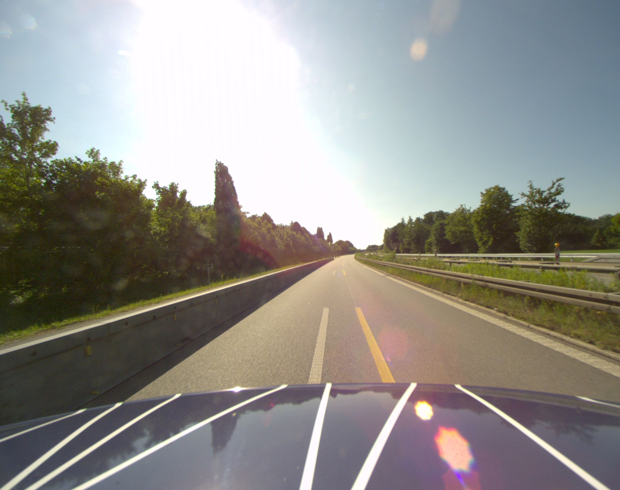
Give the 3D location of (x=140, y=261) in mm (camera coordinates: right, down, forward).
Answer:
(-9885, 1012, 15680)

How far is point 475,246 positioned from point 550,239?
57.5ft

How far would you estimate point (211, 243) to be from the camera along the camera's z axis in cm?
2342

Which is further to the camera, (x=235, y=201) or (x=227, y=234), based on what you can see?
(x=235, y=201)

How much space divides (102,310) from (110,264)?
2.59 metres

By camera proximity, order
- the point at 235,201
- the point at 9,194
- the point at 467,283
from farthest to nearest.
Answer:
the point at 235,201, the point at 9,194, the point at 467,283

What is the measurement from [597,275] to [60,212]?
20.0 metres

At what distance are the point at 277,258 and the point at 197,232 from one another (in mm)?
24584

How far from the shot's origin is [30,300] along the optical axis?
491 inches

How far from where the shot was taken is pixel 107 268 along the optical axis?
14.2 m

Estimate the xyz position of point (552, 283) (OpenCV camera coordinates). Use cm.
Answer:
(592, 93, 560)

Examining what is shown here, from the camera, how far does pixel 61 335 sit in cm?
635

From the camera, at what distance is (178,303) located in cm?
984

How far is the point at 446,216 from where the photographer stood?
42.7 meters

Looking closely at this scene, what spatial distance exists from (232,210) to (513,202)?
39953 mm

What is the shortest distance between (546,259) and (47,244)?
120ft

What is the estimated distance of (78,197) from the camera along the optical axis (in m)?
13.1

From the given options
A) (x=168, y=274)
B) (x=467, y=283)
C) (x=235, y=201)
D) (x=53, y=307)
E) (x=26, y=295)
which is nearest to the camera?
(x=467, y=283)

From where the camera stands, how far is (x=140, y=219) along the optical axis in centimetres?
1516

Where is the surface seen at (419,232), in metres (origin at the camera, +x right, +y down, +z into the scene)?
(29.55, -3.35, 65.05)

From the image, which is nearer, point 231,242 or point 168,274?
point 168,274

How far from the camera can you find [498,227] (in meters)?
28.9

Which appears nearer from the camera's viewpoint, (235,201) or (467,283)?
(467,283)
